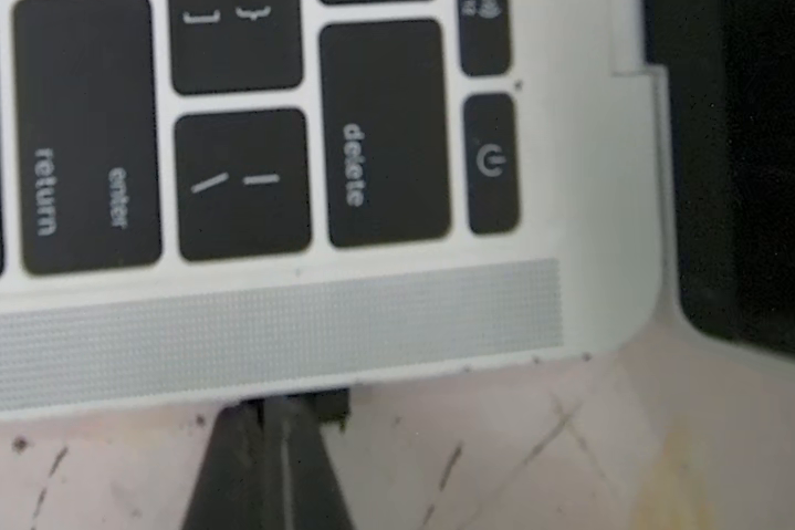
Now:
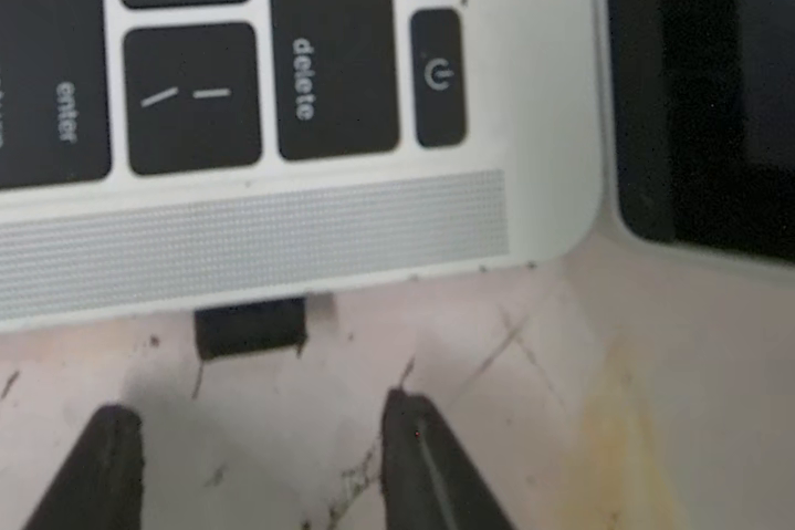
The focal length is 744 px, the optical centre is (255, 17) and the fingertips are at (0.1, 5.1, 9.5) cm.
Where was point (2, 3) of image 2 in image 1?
[57, 90]
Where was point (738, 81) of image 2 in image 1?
out of view
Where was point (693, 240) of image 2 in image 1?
[760, 342]
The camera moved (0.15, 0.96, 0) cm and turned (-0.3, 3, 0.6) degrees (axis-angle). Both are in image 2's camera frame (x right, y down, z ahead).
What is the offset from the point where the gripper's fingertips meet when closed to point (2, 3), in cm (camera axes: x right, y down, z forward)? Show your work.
Same point in image 1: (57, 90)
Lens distortion: small
Without the rotation = (57, 90) rotated by (0.3, -3, -0.6) degrees = (16, 89)
Shift in y = 89 - 3 = 86 px
Pixels from centre = 89 - 17 = 72 px
Depth = (focal length · move down - pixels from centre · move ahead) / shift = (744 · 0.96 - 72 · 0) / 86 = (714.24 - 0) / 86 = 714.24 / 86 = 8.3 cm
Right of the camera = (x - centre x) · depth / focal length = (2 - 255) · 8.3 / 744 = -2.8 cm
Down from the camera = (y - centre y) · depth / focal length = (3 - 17) · 8.3 / 744 = -0.2 cm
Offset = (right, down, depth) - fingertips = (-2.8, -0.2, 8.3) - (0.1, 5.1, 9.5) = (-2.9, -5.3, -1.2) cm
Between the fingers? no
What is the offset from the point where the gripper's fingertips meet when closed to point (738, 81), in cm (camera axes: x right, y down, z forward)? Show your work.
Same point in image 1: out of view, so can't triangulate
Estimated depth ≈ 9.0 cm
Right of the camera = (x - centre x) · depth / focal length = (738 - 255) · 9.0 / 744 = 5.8 cm
Down from the camera = (y - centre y) · depth / focal length = (81 - 17) · 9.0 / 744 = 0.8 cm
Offset = (right, down, depth) - fingertips = (5.8, 0.8, 9.0) - (0.1, 5.1, 9.5) = (5.7, -4.3, -0.5) cm
Between the fingers? no
